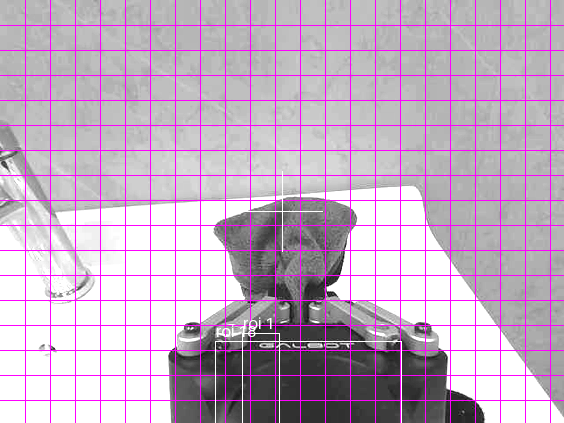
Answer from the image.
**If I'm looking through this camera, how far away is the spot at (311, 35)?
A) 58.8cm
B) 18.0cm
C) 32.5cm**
C

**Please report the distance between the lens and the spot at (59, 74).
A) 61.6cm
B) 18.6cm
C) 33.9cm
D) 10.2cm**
C

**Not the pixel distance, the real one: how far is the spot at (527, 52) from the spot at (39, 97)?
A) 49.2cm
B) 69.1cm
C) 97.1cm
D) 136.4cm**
A

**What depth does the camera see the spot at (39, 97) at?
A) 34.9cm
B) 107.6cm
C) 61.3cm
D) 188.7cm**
A

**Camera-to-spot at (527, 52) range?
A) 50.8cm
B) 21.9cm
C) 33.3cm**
C

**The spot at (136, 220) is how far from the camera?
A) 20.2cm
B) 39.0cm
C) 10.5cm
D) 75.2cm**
B

